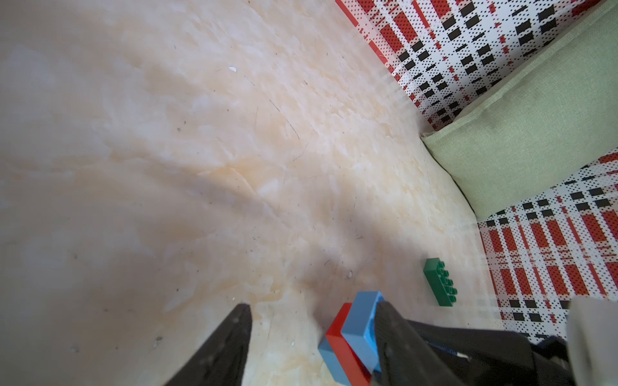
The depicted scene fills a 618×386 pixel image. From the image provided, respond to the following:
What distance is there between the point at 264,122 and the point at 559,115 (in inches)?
23.69

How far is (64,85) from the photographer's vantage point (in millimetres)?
119

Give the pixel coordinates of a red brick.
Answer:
[338, 326]

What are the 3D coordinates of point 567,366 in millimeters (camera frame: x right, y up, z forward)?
(151, -97, 128)

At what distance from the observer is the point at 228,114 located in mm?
184

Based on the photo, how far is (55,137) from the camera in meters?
0.111

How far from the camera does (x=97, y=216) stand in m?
0.113

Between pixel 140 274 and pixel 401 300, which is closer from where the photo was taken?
pixel 140 274

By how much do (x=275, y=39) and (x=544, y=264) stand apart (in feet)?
2.795

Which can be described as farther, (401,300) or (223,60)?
(401,300)

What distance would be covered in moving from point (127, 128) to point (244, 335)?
0.132 meters

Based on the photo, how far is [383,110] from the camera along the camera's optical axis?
423mm

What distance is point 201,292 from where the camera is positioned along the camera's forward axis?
135 mm

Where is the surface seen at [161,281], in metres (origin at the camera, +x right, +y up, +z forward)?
(-0.086, -0.048, 0.123)

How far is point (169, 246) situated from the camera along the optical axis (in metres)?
0.130

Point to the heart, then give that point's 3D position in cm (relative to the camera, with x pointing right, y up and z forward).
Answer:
(362, 320), at (3.3, -7.8, 14.0)

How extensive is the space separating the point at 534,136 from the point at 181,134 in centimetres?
65.2

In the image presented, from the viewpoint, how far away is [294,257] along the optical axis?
0.619 ft

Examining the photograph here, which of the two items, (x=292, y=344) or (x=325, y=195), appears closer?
(x=292, y=344)
